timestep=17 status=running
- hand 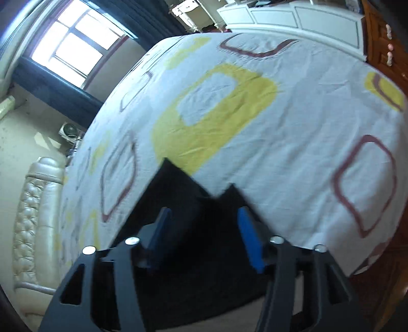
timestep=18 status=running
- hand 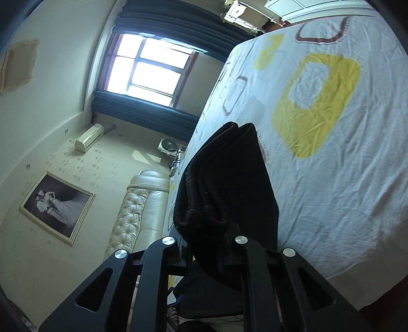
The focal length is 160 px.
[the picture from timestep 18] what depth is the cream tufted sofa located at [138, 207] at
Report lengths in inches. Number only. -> 63.0
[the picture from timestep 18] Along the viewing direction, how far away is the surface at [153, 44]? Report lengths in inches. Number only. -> 82.1
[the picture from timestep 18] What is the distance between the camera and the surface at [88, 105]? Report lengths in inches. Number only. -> 90.4
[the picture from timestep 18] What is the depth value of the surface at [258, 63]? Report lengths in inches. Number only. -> 22.2
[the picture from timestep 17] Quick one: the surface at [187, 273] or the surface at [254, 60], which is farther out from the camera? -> surface at [254, 60]
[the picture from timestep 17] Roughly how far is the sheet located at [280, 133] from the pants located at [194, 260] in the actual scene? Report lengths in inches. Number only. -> 9.0
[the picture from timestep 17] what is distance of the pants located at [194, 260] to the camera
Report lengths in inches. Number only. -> 8.0
